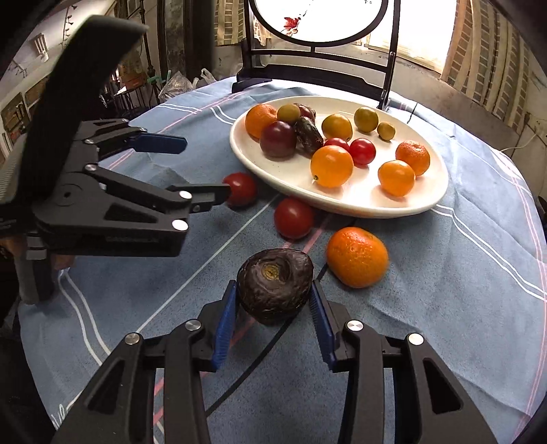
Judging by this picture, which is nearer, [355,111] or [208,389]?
[208,389]

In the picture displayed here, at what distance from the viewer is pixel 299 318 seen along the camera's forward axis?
0.12 meters

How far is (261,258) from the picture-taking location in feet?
0.40

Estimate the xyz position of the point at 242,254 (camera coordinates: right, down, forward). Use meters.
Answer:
(-0.024, 0.016, 0.155)

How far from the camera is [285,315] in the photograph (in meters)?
0.11

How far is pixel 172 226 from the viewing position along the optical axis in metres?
0.09

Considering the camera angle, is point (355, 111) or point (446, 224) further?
point (355, 111)

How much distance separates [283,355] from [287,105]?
9.21 inches

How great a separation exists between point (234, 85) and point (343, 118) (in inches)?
13.97

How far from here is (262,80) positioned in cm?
47.5

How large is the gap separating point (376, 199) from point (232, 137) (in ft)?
0.50

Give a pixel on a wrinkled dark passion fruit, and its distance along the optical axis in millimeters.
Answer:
(275, 286), 110 millimeters

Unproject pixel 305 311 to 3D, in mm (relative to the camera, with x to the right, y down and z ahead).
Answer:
(19, 51, 128)

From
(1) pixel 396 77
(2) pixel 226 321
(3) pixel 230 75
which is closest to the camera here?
(2) pixel 226 321

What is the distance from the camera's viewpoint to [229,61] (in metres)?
1.15

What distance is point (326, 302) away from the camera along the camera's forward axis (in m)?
0.10

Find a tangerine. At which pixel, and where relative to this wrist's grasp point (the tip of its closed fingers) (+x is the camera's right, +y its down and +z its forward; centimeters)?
[357,257], offset (4.8, -2.2, -1.1)

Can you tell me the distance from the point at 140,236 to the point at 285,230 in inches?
3.86

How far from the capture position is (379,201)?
0.18 m
